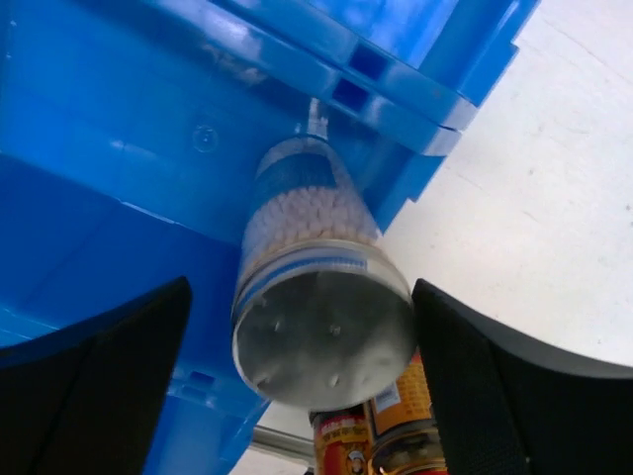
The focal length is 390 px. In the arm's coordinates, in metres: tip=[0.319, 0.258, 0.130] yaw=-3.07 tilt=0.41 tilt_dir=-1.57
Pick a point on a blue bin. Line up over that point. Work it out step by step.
Blue bin: at (143, 108)
Going straight down, the gripper lands at: (300, 286)
Offset right in the picture ≈ -0.092 m
Offset up in the picture ≈ 0.051 m
Picture right, in the arm's axes = (cos(yaw), sin(yaw)) = (cos(-3.07), sin(-3.07)) = (-0.997, -0.072)
Picture up, in the arm's axes = (-sin(yaw), cos(yaw)) = (0.072, -0.997)
Move = offset right × picture right + offset up × picture up = -0.092 × (-0.997, -0.072) + 0.051 × (0.072, -0.997) = (0.095, -0.044) m
Goal = tip + move = (0.319, 0.258) + (0.095, -0.044) = (0.414, 0.214) m
Length of the move = √(0.095² + (-0.044)²) = 0.105 m
Lined up already (within 0.02 m)? 0.105 ≥ 0.02, so no
